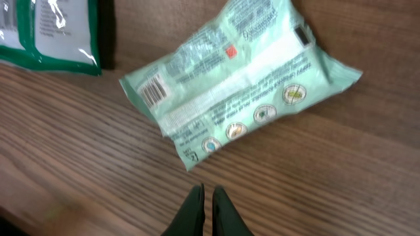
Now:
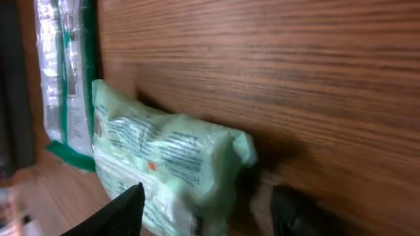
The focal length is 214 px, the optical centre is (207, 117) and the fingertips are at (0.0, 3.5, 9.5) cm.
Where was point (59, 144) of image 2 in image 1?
[12, 49]
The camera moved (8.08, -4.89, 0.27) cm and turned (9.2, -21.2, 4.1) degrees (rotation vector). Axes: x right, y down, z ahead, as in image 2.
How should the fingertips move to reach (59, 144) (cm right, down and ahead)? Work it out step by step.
Match in image 1: (12, 49)
Lens distortion: small
With the camera's turn undone = (12, 49) rotated by (-9.2, 21.2, -4.1) degrees = (125, 104)
Parallax in x = 125 - 59 = 66 px
Pixels from centre = 125 - 207 = -82 px
Depth = (focal length * move right - pixels from centre * move ahead) / parallax = (214 * 8.08 - (-82) * 0.27) / 66 = (1729.12 - (-22.14)) / 66 = 1751.26 / 66 = 26.5 cm
Right of the camera: about -18.7 cm
Down from the camera: about 3.4 cm
From the fingertips = (right, down, depth) - fingertips = (-18.7, 3.4, 26.5) - (0.0, 3.5, 9.5) = (-18.7, -0.1, 17.0) cm
Between the fingers? no
